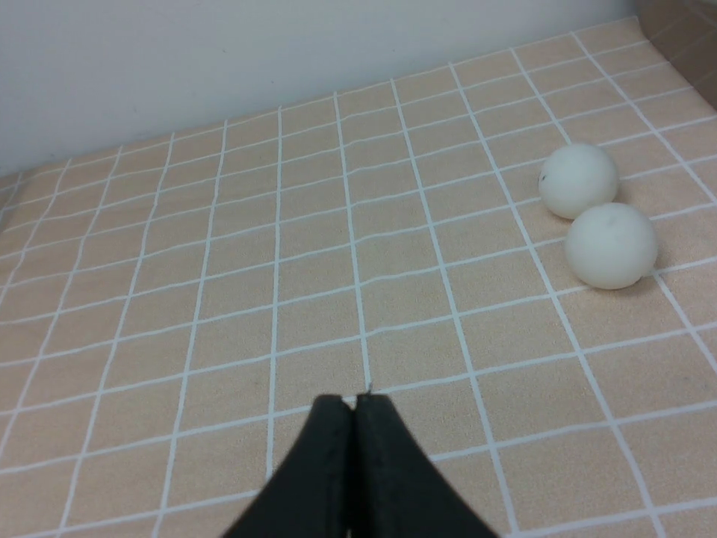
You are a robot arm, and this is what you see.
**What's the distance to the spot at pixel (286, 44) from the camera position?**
About 0.542 m from the camera.

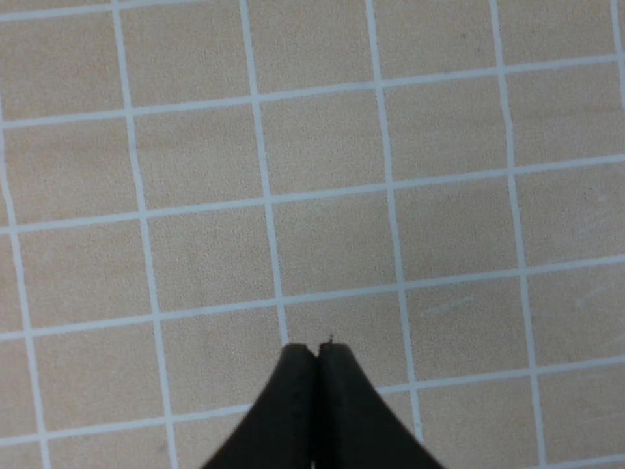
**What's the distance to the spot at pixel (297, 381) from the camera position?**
About 0.097 m from the camera.

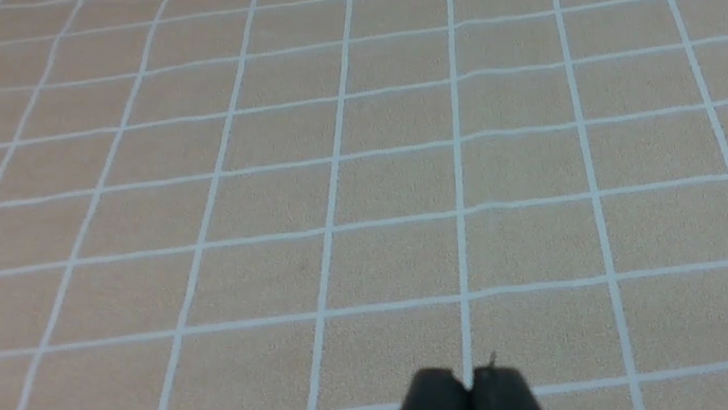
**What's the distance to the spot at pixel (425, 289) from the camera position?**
About 0.311 m from the camera.

